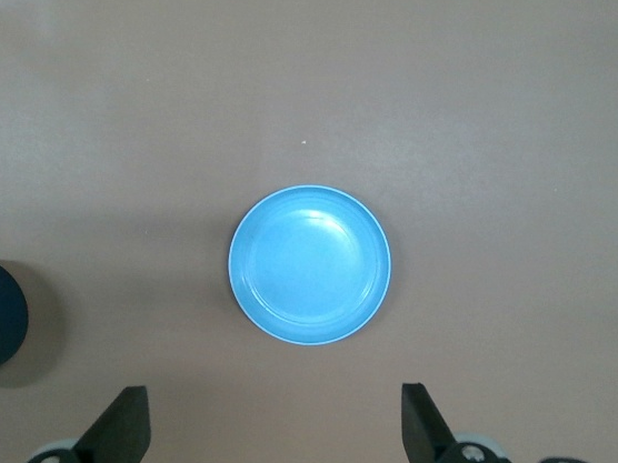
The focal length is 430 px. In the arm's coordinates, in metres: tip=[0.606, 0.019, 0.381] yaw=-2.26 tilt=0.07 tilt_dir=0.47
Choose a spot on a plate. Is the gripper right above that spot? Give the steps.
Plate: pixel (309, 251)
Going straight down, the gripper lands at: (311, 257)
Offset right in the picture: about -0.002 m
Offset up in the picture: about 0.007 m
Picture right, in the arm's axes = (cos(yaw), sin(yaw)) = (cos(-2.26), sin(-2.26)) = (-0.636, -0.772)
Picture up, in the arm's axes = (-sin(yaw), cos(yaw)) = (0.772, -0.636)
Move = offset right * picture right + offset up * picture up = -0.002 * (-0.636, -0.772) + 0.007 * (0.772, -0.636) = (0.007, -0.003) m
New position = tip + move = (0.606, 0.019) + (0.007, -0.003) = (0.613, 0.016) m
Length of the move = sqrt(0.007^2 + (-0.003)^2) = 0.008 m
Lined up (within 0.02 m)? 0.008 < 0.02, so yes
